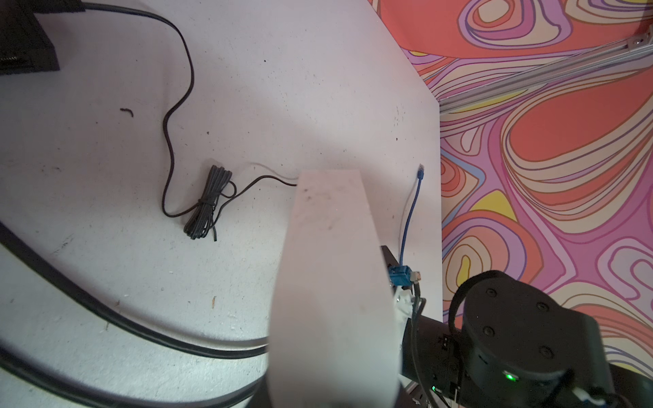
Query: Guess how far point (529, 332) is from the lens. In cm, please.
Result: ~13.9 cm
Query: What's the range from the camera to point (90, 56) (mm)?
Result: ~156 mm
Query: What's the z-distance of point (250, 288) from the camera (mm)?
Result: ~232 mm
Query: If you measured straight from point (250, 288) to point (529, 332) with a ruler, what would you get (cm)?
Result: ~22.2 cm
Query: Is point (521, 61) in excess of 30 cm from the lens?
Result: yep
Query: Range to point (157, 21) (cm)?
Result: ~18.5 cm
